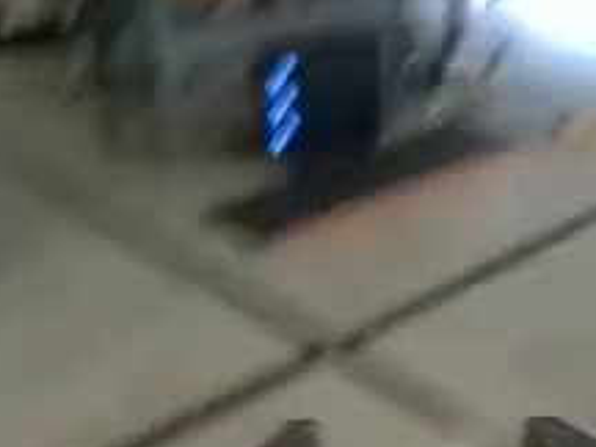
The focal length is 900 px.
Prompt: Of point <147, 382> and point <382, 233>, is the latter farther from the camera?
Response: Yes

Prompt: Of point <324, 230> and point <302, 75>, is the latter farther from the camera?
Response: Yes

Prompt: Of point <360, 260> and point <252, 139>, is the latter farther from the camera?
Response: Yes

Prompt: What is the depth value of point <53, 321>? Use a full sentence.
Response: Judging by eye, point <53, 321> is 270cm from the camera.

Prompt: How far is point <302, 75> located from point <382, 233>? Use a full sentence.
Response: Point <382, 233> lies at a distance from point <302, 75> of about 93cm.

Prompt: Give me the direct distance from point <53, 321> to point <147, 382>. Use a full sentence.
Response: The distance of point <53, 321> from point <147, 382> is about 49cm.

Prompt: Give me the direct distance from point <360, 260> to point <324, 230>. Tell me briefly.
Response: Straight-line distance, point <360, 260> to point <324, 230>: 27cm.

